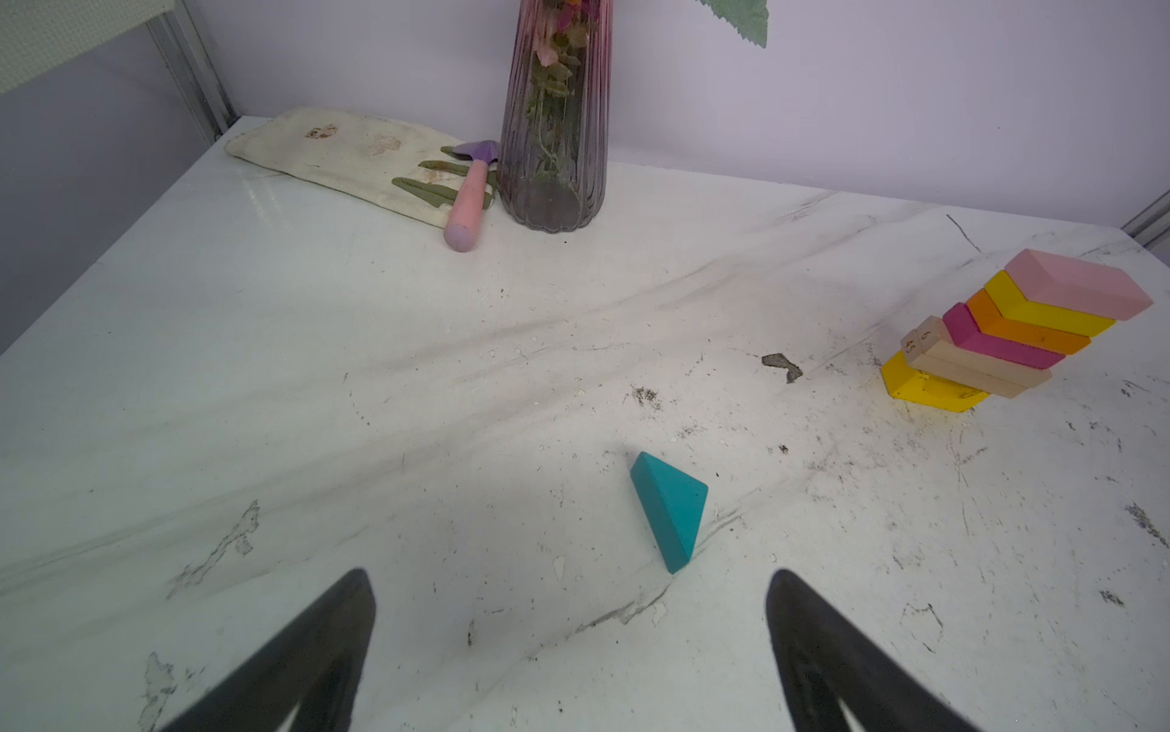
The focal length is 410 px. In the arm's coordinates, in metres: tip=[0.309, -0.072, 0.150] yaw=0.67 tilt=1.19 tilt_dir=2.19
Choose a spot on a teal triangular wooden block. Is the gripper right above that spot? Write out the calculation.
Teal triangular wooden block: at (671, 507)
Spot straight below the gripper: (538, 676)
Gap right in the picture ~ 0.065 m
Gap up in the picture ~ 0.064 m
Picture right, in the arm's axes = (cos(yaw), sin(yaw)) = (cos(0.67), sin(0.67)) = (0.784, 0.621)
Picture up, in the arm's axes = (-sin(yaw), cos(yaw)) = (-0.621, 0.784)
Move = gap right * picture right + gap up * picture up = 0.065 * (0.784, 0.621) + 0.064 * (-0.621, 0.784) = (0.011, 0.091) m
Goal = tip + move = (0.309, -0.072) + (0.011, 0.091) = (0.320, 0.019) m
Distance to move = sqrt(0.011**2 + 0.091**2) = 0.092 m
Lined up (within 0.02 m)? 0.092 >= 0.02, so no
